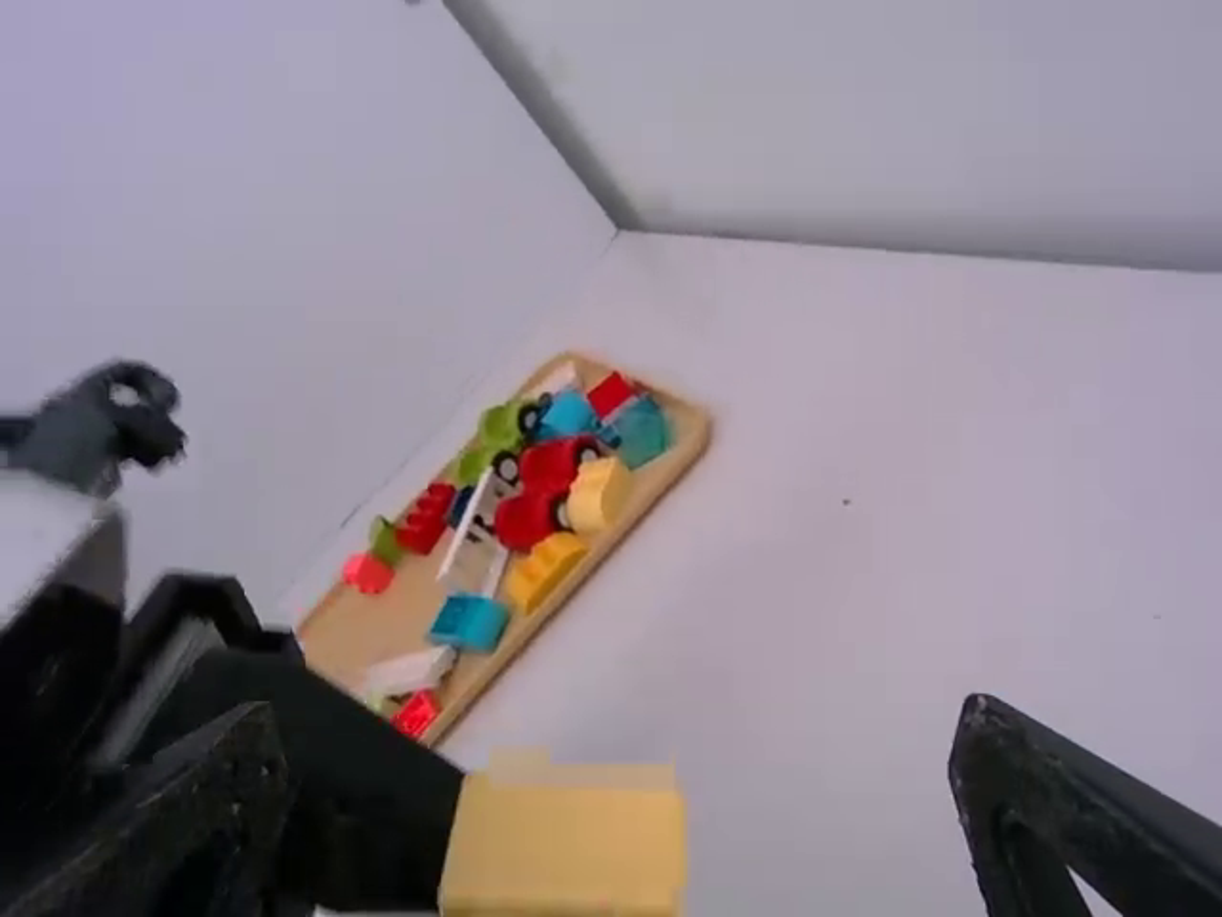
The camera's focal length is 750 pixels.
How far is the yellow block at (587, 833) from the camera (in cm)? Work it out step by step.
True size ≈ 3.3 cm
Opposite edges: (453, 833), (684, 833)
Size in the image = 684 − 453 = 231 px
Depth = focal length × true size / size in the image = 750 × 3.3 / 231 = 10.7 cm
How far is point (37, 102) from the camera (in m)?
0.600
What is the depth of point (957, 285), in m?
0.448
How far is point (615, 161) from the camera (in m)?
0.760
